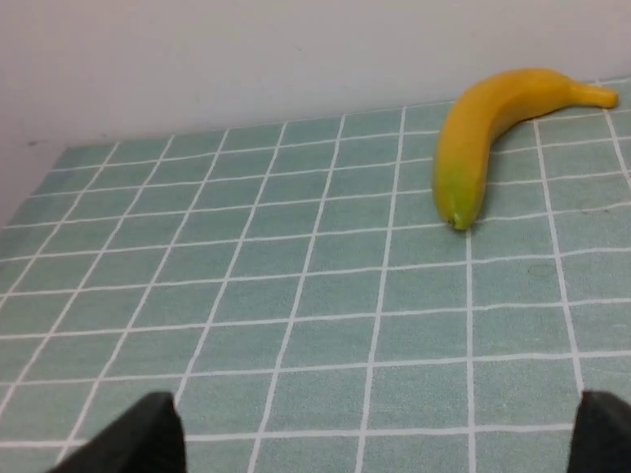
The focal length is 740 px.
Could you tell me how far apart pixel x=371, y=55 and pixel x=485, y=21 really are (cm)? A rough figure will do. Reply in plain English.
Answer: The straight-line distance between pixel x=371, y=55 and pixel x=485, y=21 is 9 centimeters.
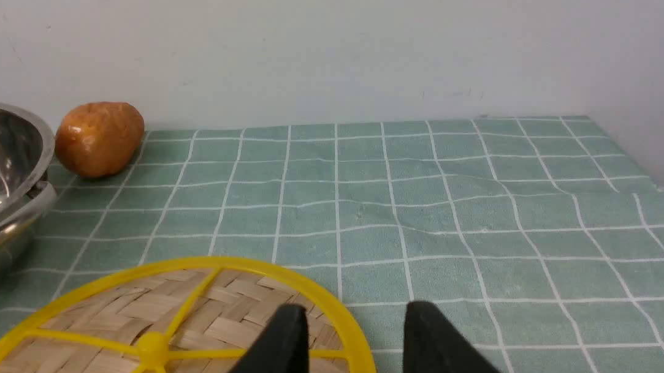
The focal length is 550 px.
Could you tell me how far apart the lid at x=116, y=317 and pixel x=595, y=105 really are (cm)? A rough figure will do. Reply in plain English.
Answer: The straight-line distance between the lid at x=116, y=317 and pixel x=595, y=105 is 49 centimeters.
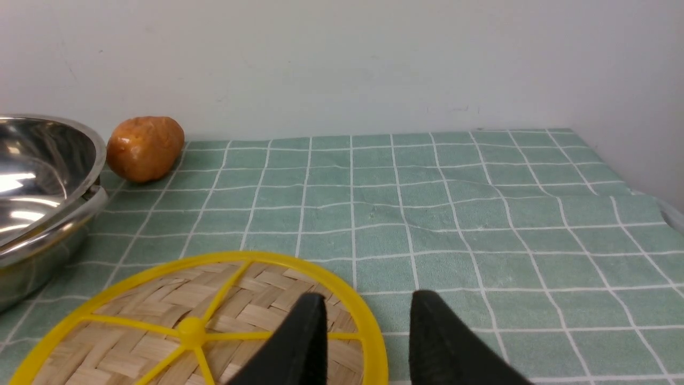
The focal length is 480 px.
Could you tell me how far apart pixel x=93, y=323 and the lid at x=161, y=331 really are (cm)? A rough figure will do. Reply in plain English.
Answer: The straight-line distance between pixel x=93, y=323 and the lid at x=161, y=331 is 6 centimeters.
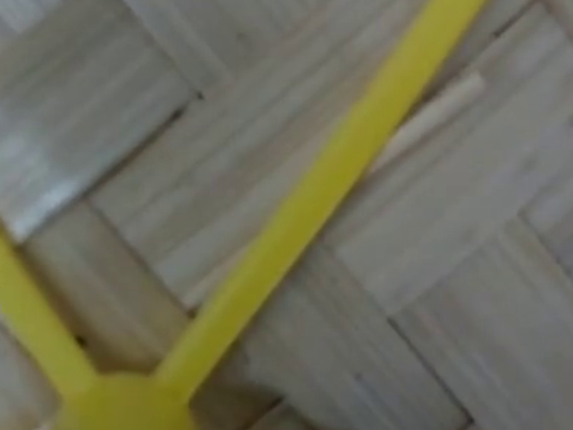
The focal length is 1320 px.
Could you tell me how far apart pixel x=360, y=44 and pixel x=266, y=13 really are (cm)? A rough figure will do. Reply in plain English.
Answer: The straight-line distance between pixel x=360, y=44 and pixel x=266, y=13 is 1 centimeter.
